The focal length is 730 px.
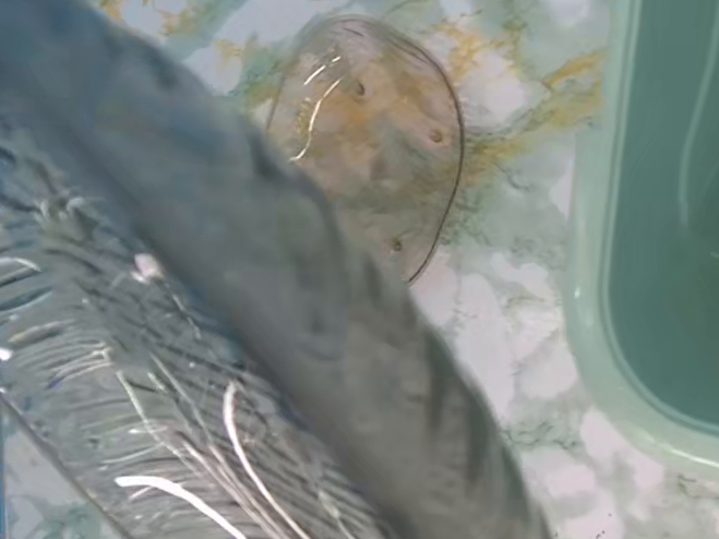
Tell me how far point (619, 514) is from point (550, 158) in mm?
183

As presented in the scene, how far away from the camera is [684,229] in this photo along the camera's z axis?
0.686 feet

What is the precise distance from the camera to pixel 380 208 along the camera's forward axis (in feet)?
1.518

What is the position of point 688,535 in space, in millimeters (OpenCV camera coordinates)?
(166, 126, 335)

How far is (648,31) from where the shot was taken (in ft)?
0.587

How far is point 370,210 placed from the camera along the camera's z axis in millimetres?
467

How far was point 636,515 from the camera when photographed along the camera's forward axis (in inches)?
13.91

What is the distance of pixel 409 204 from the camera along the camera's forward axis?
1.474ft

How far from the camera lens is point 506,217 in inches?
16.09

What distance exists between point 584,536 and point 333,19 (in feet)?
1.055

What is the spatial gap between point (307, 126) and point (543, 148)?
0.533 ft

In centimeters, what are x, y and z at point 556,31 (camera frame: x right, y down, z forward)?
(10.6, -11.7, 39.3)

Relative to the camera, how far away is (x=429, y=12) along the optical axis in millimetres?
445

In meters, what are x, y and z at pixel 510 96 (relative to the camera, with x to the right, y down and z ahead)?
(0.084, -0.088, 0.410)

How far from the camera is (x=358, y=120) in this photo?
47.5cm
